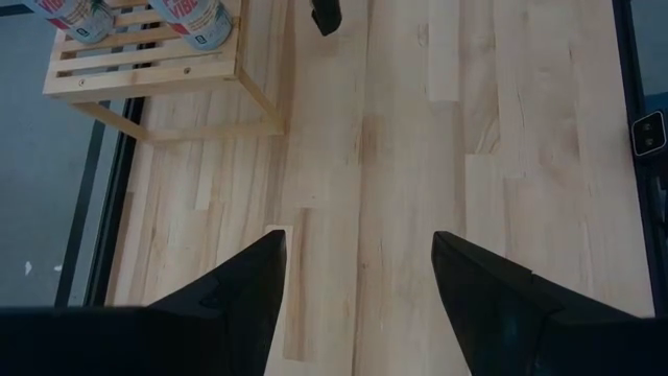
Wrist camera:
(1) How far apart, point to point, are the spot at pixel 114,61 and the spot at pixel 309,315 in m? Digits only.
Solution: 0.388
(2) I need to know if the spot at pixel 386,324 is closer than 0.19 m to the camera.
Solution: no
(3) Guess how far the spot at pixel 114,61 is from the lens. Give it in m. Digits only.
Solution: 0.385
